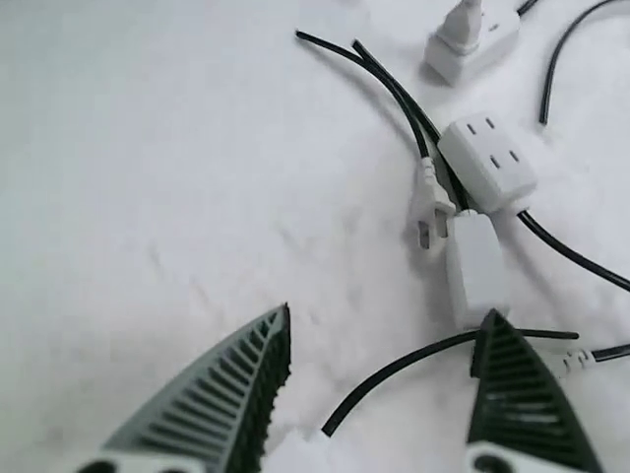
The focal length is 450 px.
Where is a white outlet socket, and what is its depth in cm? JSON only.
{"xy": [487, 163], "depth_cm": 20.2}
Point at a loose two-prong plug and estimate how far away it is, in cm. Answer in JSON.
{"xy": [430, 203], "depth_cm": 21.0}
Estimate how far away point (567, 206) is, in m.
0.208
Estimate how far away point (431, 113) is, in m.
0.237
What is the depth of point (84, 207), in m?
0.234
